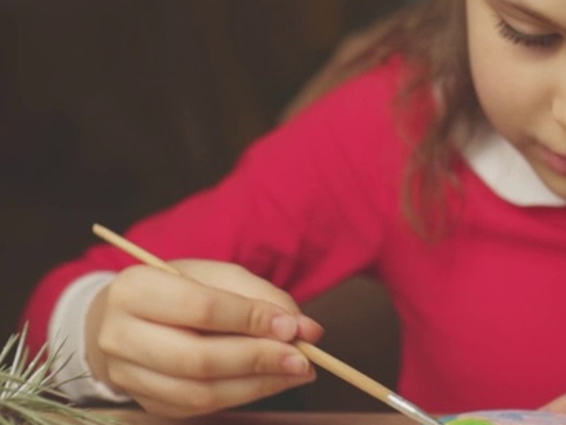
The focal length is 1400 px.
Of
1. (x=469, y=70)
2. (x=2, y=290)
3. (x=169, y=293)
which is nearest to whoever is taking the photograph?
(x=169, y=293)

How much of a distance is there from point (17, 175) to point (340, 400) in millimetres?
898

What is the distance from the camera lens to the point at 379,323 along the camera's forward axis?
1.81 meters

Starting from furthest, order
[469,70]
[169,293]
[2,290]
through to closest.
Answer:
[2,290]
[469,70]
[169,293]

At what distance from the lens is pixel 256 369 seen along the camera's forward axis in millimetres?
917

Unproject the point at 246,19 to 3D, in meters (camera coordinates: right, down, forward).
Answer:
(-0.08, -0.40, 2.94)

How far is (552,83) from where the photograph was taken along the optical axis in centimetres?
104

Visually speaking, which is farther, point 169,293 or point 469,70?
point 469,70

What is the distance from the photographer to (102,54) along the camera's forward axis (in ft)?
9.08

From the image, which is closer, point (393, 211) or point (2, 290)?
point (393, 211)

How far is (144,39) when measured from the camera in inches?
111

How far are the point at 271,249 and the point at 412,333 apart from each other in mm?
181

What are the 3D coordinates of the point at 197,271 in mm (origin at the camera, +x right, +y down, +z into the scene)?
(-61, 42, 1022)

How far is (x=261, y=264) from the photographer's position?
140 cm

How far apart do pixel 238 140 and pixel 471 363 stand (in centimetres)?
154

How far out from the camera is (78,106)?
8.92 ft

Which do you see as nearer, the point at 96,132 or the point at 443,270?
the point at 443,270

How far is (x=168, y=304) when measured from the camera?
37.2 inches

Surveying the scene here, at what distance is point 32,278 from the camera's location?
265cm

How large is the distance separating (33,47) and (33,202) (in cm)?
29

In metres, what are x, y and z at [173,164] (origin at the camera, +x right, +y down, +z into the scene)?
(-0.21, -0.09, 2.78)

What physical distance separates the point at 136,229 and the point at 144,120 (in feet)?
4.48

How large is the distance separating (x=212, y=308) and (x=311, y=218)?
1.63 feet
